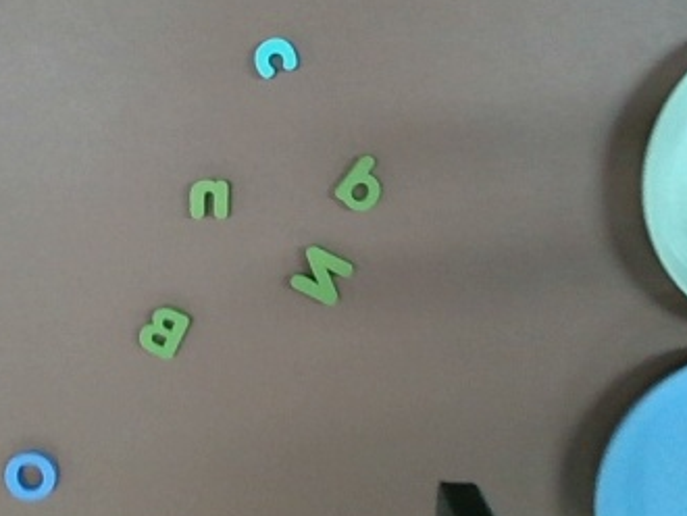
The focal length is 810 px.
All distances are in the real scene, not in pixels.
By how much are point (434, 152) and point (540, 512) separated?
10.05 inches

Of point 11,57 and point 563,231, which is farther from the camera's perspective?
point 563,231

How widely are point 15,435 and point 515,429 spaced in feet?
1.08

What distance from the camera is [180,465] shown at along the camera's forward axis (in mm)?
528

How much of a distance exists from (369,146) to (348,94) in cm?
3.5

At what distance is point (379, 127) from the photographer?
0.51m

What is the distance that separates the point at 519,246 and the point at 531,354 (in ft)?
0.24

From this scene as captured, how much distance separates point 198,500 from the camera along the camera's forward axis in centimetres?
53.5

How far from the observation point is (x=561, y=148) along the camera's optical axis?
524 mm

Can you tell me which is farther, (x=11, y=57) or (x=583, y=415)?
(x=583, y=415)

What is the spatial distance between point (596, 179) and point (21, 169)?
1.187ft

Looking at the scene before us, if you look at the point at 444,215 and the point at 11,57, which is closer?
the point at 11,57

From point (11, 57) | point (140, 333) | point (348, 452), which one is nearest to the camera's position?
point (11, 57)

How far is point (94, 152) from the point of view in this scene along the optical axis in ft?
1.59

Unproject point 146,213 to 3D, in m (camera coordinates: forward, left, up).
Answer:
(0.495, 0.123, 0.028)

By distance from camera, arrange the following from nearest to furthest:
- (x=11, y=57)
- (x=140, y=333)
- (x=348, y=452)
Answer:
(x=11, y=57), (x=140, y=333), (x=348, y=452)

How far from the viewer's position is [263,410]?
20.85 inches

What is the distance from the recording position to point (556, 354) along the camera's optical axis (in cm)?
55.0

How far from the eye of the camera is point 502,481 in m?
0.56

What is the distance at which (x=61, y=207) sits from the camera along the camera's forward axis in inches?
19.17

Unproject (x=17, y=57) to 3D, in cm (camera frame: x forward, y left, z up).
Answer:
(46.6, 19.8, 12.2)

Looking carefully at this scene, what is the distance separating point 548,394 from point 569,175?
0.14 m

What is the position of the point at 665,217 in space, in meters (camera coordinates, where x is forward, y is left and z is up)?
(0.529, -0.199, 0.026)
